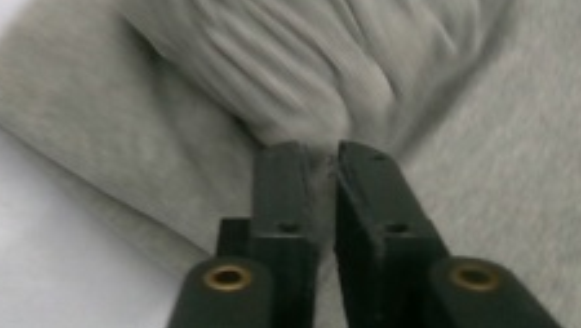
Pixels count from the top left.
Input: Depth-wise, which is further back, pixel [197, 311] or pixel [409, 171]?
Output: Pixel [409, 171] lies farther out.
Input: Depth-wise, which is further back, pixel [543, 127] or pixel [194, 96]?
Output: Pixel [543, 127] lies farther out.
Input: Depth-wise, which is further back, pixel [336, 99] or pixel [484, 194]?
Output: Pixel [484, 194] lies farther out.
